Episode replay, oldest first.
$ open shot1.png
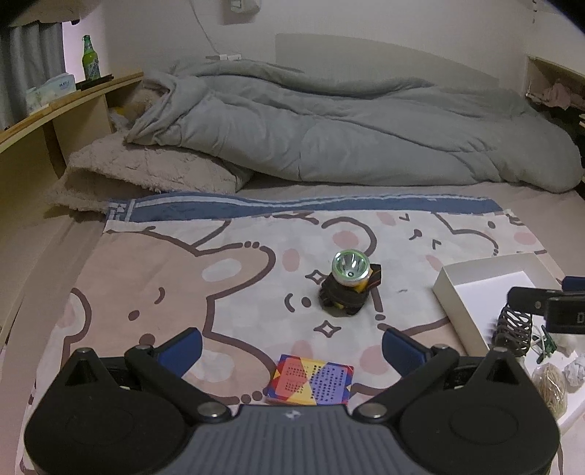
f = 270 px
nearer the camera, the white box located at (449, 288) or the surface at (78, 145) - the white box located at (449, 288)
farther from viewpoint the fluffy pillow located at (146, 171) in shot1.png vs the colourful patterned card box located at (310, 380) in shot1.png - the fluffy pillow
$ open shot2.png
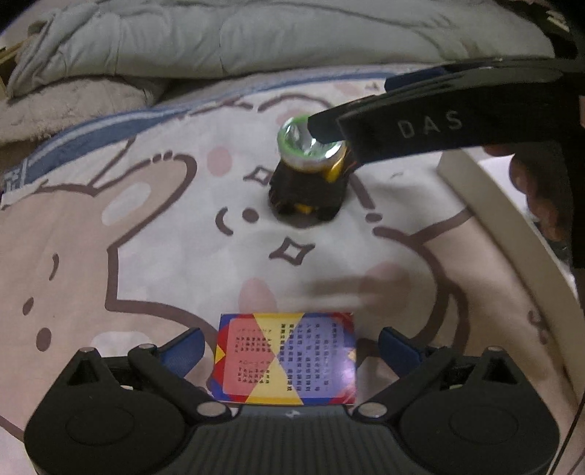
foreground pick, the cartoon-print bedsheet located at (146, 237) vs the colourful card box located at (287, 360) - the colourful card box
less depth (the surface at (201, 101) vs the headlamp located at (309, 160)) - the headlamp located at (309, 160)
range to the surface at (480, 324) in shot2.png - 17 centimeters
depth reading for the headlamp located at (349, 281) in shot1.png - 35 centimeters
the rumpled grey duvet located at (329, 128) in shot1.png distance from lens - 65 centimeters
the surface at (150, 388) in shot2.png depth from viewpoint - 7 centimeters
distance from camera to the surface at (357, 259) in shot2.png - 21 centimeters
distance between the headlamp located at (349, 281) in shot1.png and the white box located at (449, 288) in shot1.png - 16 centimeters
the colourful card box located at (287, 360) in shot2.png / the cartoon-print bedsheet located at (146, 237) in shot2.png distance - 17 centimeters
